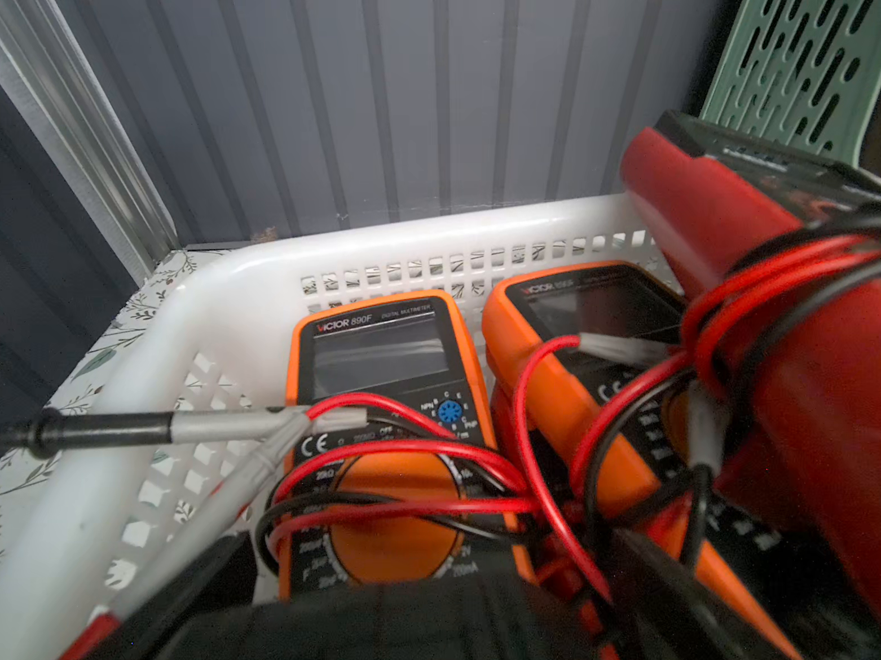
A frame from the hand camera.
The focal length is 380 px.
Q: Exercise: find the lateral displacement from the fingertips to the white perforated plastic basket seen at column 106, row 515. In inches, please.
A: 3.5in left.
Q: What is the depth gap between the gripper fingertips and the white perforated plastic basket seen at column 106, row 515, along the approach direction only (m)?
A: About 0.011m.
